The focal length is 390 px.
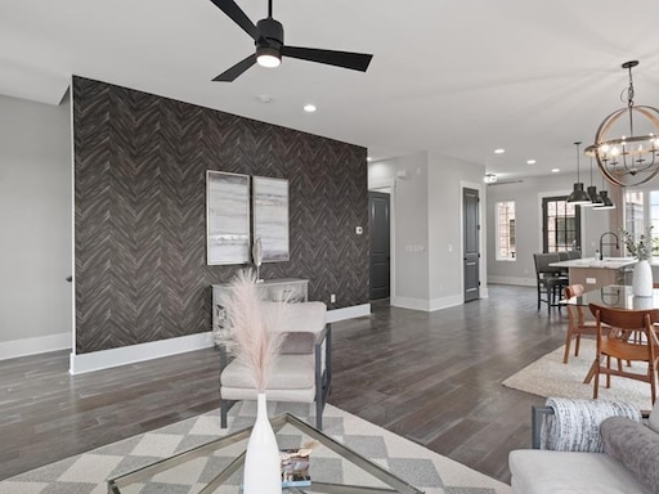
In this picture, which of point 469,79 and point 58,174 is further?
point 58,174

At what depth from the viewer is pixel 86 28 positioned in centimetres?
293

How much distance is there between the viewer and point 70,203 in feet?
15.6

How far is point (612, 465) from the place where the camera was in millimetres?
1492

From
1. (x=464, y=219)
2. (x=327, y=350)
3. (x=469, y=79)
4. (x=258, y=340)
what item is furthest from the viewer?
(x=464, y=219)

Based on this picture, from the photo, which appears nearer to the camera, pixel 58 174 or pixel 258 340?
pixel 258 340

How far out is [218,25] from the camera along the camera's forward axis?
2.91m

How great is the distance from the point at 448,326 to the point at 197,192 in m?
4.04

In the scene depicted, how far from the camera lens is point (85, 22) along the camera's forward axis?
9.33ft

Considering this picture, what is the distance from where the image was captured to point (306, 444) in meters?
1.78

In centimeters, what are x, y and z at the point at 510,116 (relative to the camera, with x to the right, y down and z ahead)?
(242, -175, 521)

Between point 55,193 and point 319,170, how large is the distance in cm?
352

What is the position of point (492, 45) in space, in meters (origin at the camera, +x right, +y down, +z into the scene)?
(1.38, -1.71, 3.30)

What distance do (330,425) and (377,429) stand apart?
0.33 meters

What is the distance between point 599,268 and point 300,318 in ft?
16.9

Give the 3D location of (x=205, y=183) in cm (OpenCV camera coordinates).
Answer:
(-153, -79, 473)

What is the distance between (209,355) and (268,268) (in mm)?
1424

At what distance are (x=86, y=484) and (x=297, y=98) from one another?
3942 mm

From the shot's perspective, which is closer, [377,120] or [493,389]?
[493,389]

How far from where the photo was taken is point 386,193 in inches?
322

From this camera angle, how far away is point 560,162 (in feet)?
27.5

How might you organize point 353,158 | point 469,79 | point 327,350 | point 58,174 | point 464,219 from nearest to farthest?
point 327,350 < point 469,79 < point 58,174 < point 353,158 < point 464,219

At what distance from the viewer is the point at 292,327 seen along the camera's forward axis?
2.99 meters
